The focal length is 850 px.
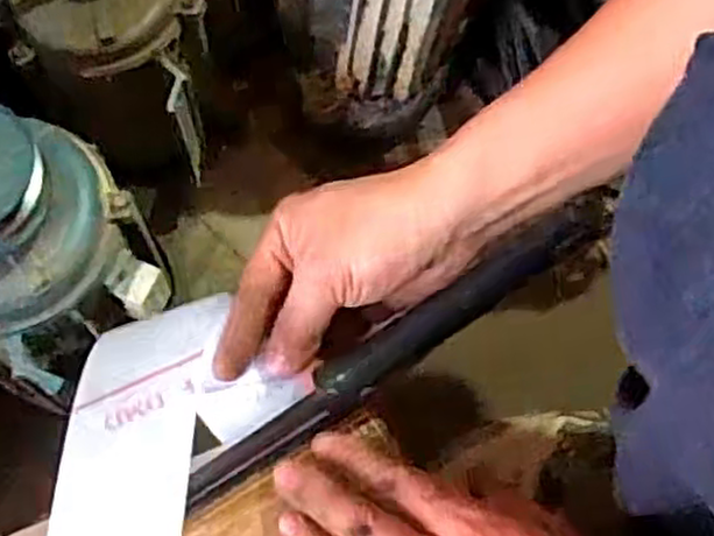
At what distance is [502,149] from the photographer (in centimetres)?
36.9

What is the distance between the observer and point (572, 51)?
1.214 feet

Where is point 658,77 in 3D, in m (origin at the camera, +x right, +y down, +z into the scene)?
(0.122, -0.077, 0.358)

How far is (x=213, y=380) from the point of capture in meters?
0.40

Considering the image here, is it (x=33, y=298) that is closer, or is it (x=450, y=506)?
(x=450, y=506)

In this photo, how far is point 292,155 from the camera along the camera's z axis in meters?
0.69

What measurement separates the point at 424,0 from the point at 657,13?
8.08 inches

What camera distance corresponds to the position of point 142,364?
378mm

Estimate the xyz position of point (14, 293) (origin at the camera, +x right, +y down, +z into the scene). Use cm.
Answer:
(-17.2, 1.2, 41.4)

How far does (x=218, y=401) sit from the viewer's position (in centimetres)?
40.5

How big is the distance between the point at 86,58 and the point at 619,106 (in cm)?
32.7

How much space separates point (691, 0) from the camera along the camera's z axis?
0.35 m

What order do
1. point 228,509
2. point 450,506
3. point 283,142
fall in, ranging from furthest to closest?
1. point 283,142
2. point 228,509
3. point 450,506

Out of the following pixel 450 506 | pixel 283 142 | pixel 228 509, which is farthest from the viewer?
pixel 283 142

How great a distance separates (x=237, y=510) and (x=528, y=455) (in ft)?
0.75

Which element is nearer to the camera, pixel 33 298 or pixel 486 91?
pixel 33 298

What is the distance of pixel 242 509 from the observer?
391 mm

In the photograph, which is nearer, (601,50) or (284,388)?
(601,50)

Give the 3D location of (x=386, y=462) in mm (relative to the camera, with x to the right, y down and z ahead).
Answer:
(13, 85, 371)

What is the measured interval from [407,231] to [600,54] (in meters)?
0.11

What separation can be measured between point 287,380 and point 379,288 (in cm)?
6.6

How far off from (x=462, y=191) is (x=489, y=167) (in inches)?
0.60

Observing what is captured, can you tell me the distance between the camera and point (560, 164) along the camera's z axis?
0.37 meters
